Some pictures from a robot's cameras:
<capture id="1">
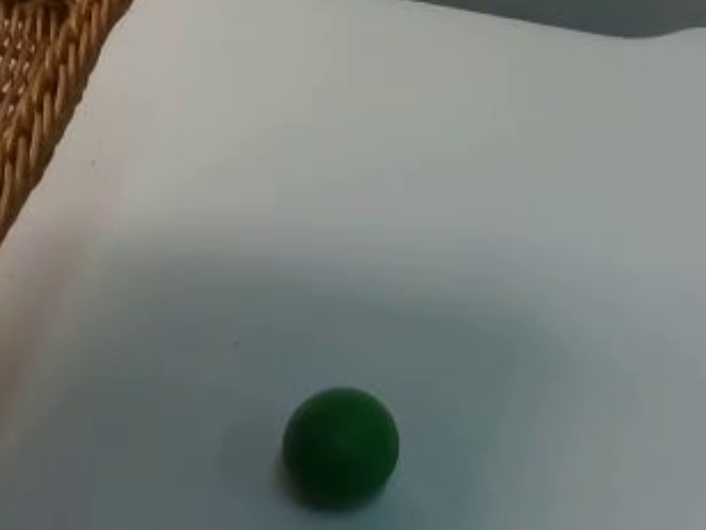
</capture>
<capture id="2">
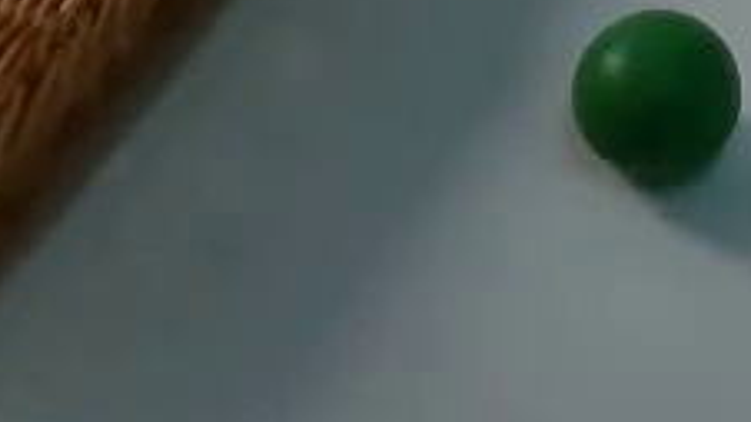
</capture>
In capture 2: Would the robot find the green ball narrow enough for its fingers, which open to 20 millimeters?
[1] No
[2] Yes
[1]
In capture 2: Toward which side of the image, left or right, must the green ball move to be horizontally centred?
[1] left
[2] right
[1]
